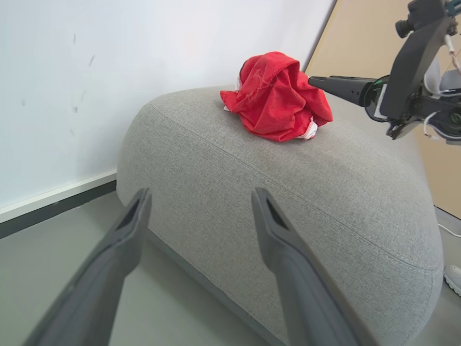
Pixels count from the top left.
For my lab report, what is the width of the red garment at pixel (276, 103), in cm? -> 11.9
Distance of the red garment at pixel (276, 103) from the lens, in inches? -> 14.4
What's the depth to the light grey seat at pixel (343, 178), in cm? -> 36.4
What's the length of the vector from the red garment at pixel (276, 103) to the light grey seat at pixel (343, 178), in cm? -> 14.7
